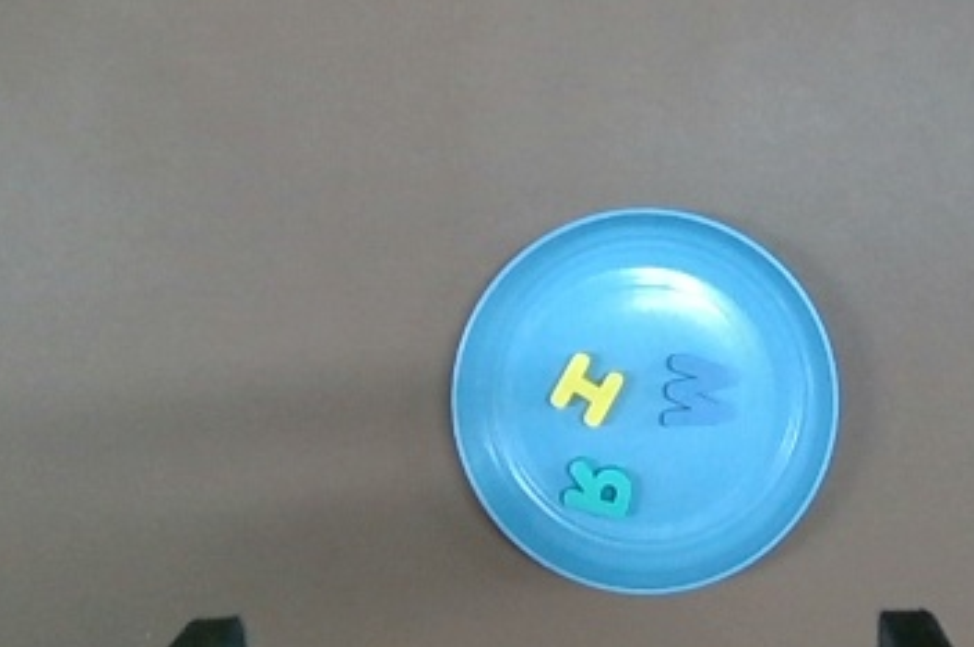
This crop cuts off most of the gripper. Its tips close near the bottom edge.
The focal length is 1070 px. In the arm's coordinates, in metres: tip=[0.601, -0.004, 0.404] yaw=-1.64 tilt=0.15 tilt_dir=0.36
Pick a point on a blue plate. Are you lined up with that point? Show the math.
Blue plate: pixel (646, 388)
Where the gripper would land: (657, 366)
Error right in the image ≈ -0.006 m
Error up in the image ≈ -0.012 m
Image right, in the arm's axes = (cos(yaw), sin(yaw)) = (cos(-1.64), sin(-1.64)) = (-0.069, -0.998)
Image up, in the arm's axes = (-sin(yaw), cos(yaw)) = (0.998, -0.069)
Move = error right * image right + error up * image up = -0.006 * (-0.069, -0.998) + (-0.012) * (0.998, -0.069) = (-0.012, 0.007) m
Target = tip + move = (0.601, -0.004) + (-0.012, 0.007) = (0.589, 0.003) m
Distance to move = sqrt((-0.012)^2 + 0.007^2) = 0.014 m
Lined up (within 0.02 m)? 0.014 < 0.02, so yes
